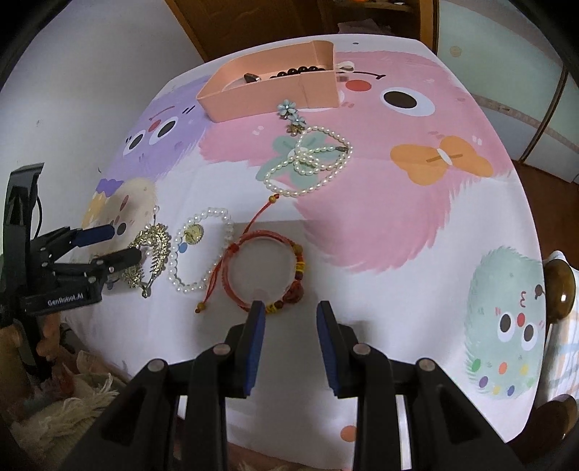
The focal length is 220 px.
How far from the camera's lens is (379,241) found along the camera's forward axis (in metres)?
0.15

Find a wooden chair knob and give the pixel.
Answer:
[560,294]

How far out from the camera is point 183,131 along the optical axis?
10.73 inches

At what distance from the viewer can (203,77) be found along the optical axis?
35.2cm

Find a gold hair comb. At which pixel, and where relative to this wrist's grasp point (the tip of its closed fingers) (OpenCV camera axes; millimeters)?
(152,249), offset (-145, -36, 69)

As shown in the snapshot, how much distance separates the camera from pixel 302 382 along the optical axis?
0.12 meters

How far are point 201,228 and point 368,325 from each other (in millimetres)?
159

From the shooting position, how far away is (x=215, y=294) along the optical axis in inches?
6.39

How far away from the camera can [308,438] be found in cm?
10.8

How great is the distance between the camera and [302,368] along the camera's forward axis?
0.423 ft

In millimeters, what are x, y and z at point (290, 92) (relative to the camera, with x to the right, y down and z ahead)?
(0, -172, 199)

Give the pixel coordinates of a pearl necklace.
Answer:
(311, 159)

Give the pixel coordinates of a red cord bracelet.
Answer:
[267,272]

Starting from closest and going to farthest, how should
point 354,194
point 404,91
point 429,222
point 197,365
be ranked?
1. point 197,365
2. point 429,222
3. point 354,194
4. point 404,91

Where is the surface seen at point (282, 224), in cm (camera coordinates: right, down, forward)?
(-0.6, -1.9, 17.0)

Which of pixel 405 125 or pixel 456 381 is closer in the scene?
pixel 456 381

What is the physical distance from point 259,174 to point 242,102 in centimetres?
11.3

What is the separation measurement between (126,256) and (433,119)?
344mm

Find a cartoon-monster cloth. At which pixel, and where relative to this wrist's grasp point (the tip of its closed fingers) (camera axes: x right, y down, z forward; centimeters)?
[398, 202], offset (8.2, -7.2, 2.4)

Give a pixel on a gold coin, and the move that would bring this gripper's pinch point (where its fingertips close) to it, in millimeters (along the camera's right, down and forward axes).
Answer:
[193, 233], offset (-89, -51, 60)

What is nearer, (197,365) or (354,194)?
(197,365)

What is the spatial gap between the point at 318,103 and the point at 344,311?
0.708ft

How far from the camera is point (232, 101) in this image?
217 millimetres
